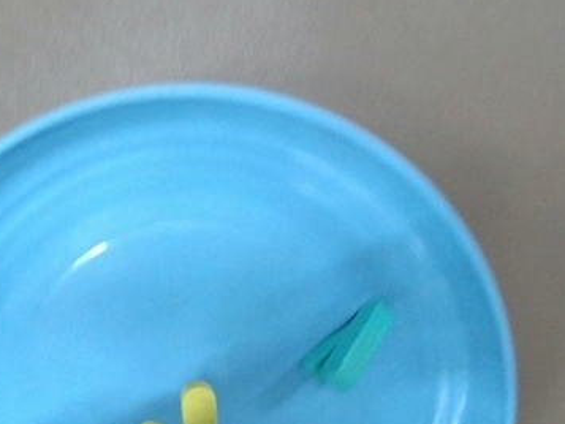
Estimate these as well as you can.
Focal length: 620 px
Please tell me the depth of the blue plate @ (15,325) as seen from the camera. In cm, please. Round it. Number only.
18
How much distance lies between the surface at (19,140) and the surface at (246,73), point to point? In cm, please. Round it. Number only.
7
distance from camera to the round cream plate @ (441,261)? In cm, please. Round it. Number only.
can't see any round cream plate
